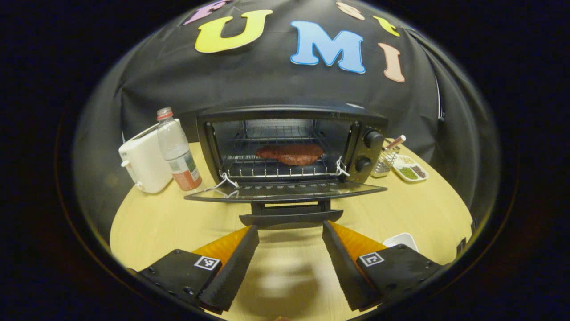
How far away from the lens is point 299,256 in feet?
0.55

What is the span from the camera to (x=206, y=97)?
0.46 m

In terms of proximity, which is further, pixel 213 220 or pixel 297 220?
pixel 213 220

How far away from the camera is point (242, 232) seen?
117mm

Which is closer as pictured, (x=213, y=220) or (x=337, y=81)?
(x=213, y=220)

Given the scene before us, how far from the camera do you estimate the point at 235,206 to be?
0.27m

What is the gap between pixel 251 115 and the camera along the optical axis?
18.1cm

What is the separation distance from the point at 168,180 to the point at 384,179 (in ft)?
2.06

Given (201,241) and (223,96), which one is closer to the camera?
(201,241)

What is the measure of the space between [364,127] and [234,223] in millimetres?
293

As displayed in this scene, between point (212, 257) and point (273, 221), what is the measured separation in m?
0.07

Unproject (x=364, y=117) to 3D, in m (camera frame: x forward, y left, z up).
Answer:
(0.191, -0.125, 0.081)

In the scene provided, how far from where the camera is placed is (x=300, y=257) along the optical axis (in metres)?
0.16

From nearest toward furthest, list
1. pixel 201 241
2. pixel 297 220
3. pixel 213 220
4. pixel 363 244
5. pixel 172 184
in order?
1. pixel 363 244
2. pixel 297 220
3. pixel 201 241
4. pixel 213 220
5. pixel 172 184

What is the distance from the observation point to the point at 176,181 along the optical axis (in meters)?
0.27

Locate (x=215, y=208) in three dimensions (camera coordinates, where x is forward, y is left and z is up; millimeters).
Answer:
(260, 147, -108)

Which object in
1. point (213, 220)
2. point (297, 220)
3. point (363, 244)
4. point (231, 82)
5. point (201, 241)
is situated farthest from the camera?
point (231, 82)

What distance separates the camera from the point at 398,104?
547 mm

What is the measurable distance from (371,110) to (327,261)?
70.6 cm

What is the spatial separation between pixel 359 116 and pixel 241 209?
0.935 ft

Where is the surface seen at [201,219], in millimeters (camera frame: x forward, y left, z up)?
(229, 167, -128)

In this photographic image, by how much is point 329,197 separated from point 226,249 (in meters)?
0.11

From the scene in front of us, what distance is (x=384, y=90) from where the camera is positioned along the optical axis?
0.51m
